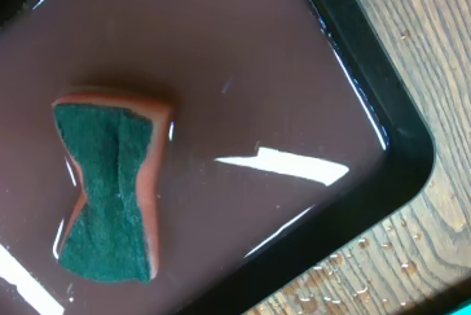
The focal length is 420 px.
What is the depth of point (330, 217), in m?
0.236
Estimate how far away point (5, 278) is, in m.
0.242
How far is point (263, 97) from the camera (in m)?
0.219
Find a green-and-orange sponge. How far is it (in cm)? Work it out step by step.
Position in the image: (110, 188)
Edges: (112, 92), (112, 281)
Span in pixels = 281 − 92 = 189 px
Physical span ≈ 9.6 cm
Distance from the camera = focal length × physical span / span in pixels = 420 × 9.6 / 189 = 21.3 cm
